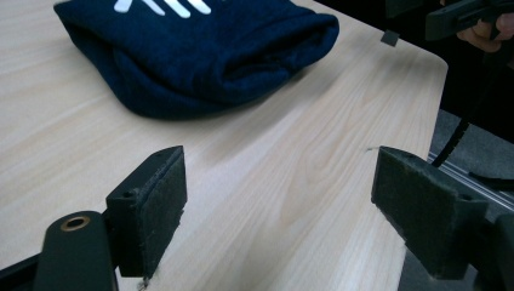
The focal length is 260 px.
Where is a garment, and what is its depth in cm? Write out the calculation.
Pixel: (200, 55)
Edges: (89, 59), (319, 59)
Size in the image = 319 - 89 = 230 px
Actual size ≈ 18.7 cm
Distance from the camera = focal length · actual size / size in the image = 260 · 18.7 / 230 = 21.1 cm
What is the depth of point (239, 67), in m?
0.18
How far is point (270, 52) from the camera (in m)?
0.21
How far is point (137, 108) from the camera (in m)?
0.18
